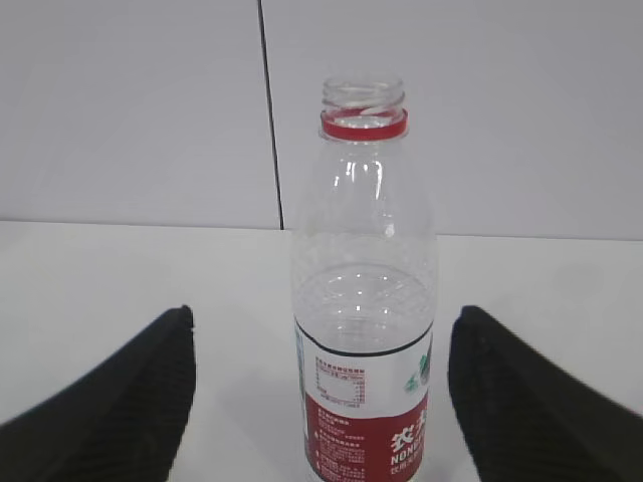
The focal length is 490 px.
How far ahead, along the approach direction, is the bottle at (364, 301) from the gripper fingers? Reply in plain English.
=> The bottle at (364, 301) is 6.1 centimetres ahead.
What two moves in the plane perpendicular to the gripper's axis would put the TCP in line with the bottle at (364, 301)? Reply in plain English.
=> You'd move 1.8 centimetres to the right and 3.3 centimetres down.
